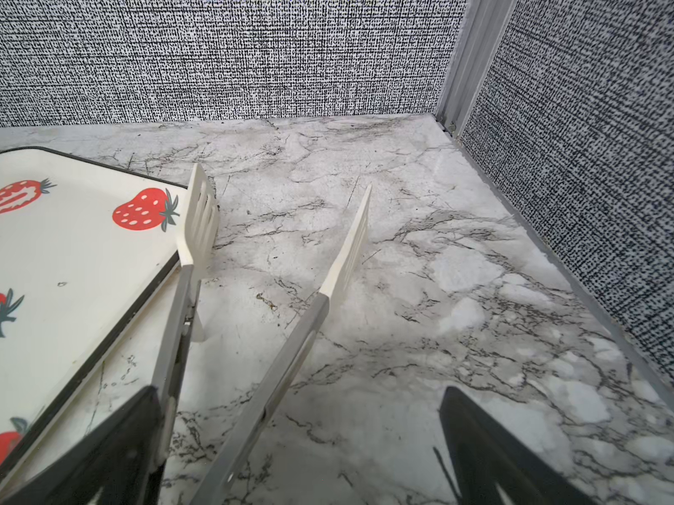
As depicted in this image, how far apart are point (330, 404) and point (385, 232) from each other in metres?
0.14

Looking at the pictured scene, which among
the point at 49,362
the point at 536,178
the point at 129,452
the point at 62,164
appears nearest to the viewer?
the point at 129,452

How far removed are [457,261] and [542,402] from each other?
0.325 feet

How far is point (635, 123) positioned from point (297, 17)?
34.9cm

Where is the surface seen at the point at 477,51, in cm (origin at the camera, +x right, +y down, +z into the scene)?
(17.9, -24.6, 38.5)

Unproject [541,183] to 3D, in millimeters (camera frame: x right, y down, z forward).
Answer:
(224, -73, 344)

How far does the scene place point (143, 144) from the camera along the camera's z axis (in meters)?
0.32

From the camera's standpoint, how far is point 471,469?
3.40 inches

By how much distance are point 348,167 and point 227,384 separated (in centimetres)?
23.6

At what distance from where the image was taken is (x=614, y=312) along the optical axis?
0.29 m

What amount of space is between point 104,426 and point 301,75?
1.384 feet

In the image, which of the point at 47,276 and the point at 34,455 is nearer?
the point at 34,455

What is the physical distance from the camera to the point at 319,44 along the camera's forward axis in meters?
0.36

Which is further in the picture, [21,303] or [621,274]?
[621,274]

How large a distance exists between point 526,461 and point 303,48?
428mm

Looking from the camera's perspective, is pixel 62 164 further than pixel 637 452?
Yes

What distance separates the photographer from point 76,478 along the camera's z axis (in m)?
0.05

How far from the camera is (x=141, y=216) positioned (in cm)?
23.5

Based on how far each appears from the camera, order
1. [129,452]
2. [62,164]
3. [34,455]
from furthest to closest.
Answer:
1. [62,164]
2. [34,455]
3. [129,452]

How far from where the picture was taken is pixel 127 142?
31.6 centimetres

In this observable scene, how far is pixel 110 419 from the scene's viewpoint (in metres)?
0.07

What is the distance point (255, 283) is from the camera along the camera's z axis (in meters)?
0.21

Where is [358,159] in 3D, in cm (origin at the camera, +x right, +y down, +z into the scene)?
(2.2, -10.1, 32.9)
